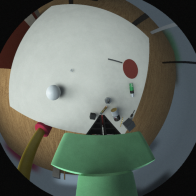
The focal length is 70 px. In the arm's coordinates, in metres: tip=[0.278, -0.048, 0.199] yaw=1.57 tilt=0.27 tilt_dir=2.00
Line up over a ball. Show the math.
Ball: pixel (53, 92)
Where the gripper would land: (93, 101)
Error right in the image ≈ -0.142 m
Error up in the image ≈ 0.054 m
Image right, in the arm's axes = (cos(yaw), sin(yaw)) = (cos(1.57), sin(1.57)) = (0.001, 1.000)
Image up, in the arm's axes = (-sin(yaw), cos(yaw)) = (-1.000, 0.001)
Move = error right * image right + error up * image up = -0.142 * (0.001, 1.000) + 0.054 * (-1.000, 0.001) = (-0.054, -0.142) m
Target = tip + move = (0.278, -0.048) + (-0.054, -0.142) = (0.224, -0.190) m
Length of the move = sqrt((-0.054)^2 + (-0.142)^2) = 0.152 m
Lined up already (within 0.02 m)? 0.152 >= 0.02, so no
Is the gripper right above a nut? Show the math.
Nut: pixel (109, 101)
Where the gripper would land: (93, 101)
Error right in the image ≈ 0.070 m
Error up in the image ≈ -0.003 m
Image right, in the arm's axes = (cos(yaw), sin(yaw)) = (cos(1.57), sin(1.57)) = (0.001, 1.000)
Image up, in the arm's axes = (-sin(yaw), cos(yaw)) = (-1.000, 0.001)
Move = error right * image right + error up * image up = 0.070 * (0.001, 1.000) + (-0.003) * (-1.000, 0.001) = (0.003, 0.070) m
Target = tip + move = (0.278, -0.048) + (0.003, 0.070) = (0.281, 0.022) m
Length of the move = sqrt(0.003^2 + 0.070^2) = 0.070 m
Lined up (within 0.02 m)? 0.070 >= 0.02, so no
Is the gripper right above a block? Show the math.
Block: pixel (92, 116)
Where the gripper would land: (93, 101)
Error right in the image ≈ -0.005 m
Error up in the image ≈ -0.055 m
Image right, in the arm's axes = (cos(yaw), sin(yaw)) = (cos(1.57), sin(1.57)) = (0.001, 1.000)
Image up, in the arm's axes = (-sin(yaw), cos(yaw)) = (-1.000, 0.001)
Move = error right * image right + error up * image up = -0.005 * (0.001, 1.000) + (-0.055) * (-1.000, 0.001) = (0.055, -0.005) m
Target = tip + move = (0.278, -0.048) + (0.055, -0.005) = (0.333, -0.053) m
Length of the move = sqrt(0.055^2 + (-0.005)^2) = 0.055 m
Lined up (within 0.02 m)? 0.055 >= 0.02, so no
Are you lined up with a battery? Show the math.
Battery: pixel (103, 110)
Where the gripper would land: (93, 101)
Error right in the image ≈ 0.045 m
Error up in the image ≈ -0.040 m
Image right, in the arm's axes = (cos(yaw), sin(yaw)) = (cos(1.57), sin(1.57)) = (0.001, 1.000)
Image up, in the arm's axes = (-sin(yaw), cos(yaw)) = (-1.000, 0.001)
Move = error right * image right + error up * image up = 0.045 * (0.001, 1.000) + (-0.040) * (-1.000, 0.001) = (0.040, 0.045) m
Target = tip + move = (0.278, -0.048) + (0.040, 0.045) = (0.318, -0.003) m
Length of the move = sqrt(0.040^2 + 0.045^2) = 0.060 m
Lined up (within 0.02 m)? 0.060 >= 0.02, so no
